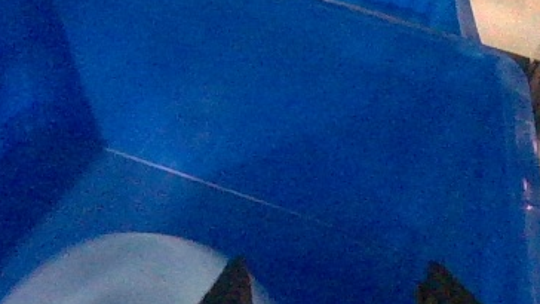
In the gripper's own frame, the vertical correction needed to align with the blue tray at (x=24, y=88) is 108 mm down.
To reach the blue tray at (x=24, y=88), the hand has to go left.
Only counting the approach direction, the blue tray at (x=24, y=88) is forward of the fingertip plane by 303 mm.
